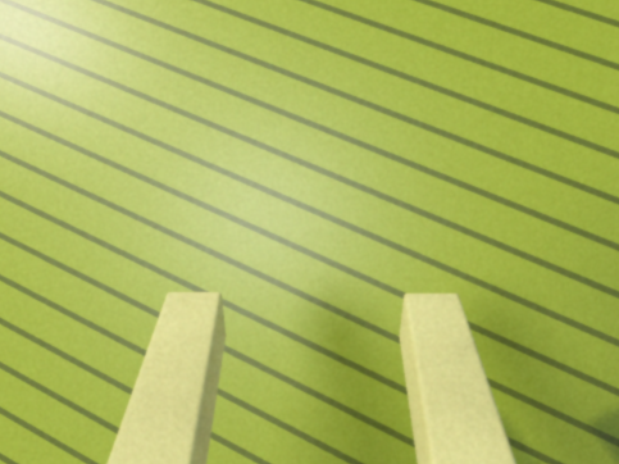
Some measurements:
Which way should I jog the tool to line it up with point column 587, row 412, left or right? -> right
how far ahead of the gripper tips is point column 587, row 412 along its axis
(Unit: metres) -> 0.015
